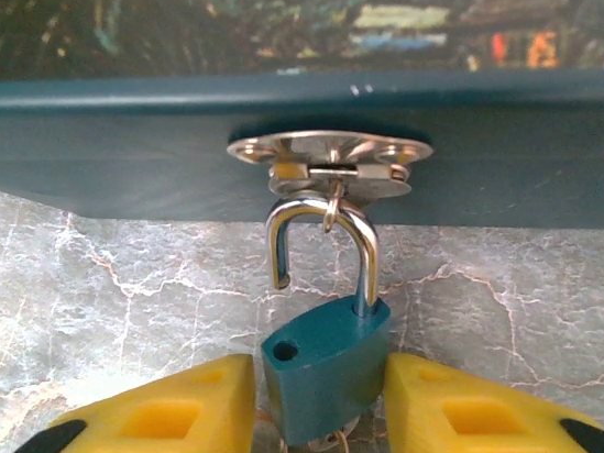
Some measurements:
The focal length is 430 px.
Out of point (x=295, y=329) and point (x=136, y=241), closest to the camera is point (x=295, y=329).
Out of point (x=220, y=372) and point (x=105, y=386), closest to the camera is point (x=220, y=372).
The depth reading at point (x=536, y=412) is 6.5 cm.
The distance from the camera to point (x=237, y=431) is 7.3 cm.
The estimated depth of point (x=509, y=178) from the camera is 6.3 cm.
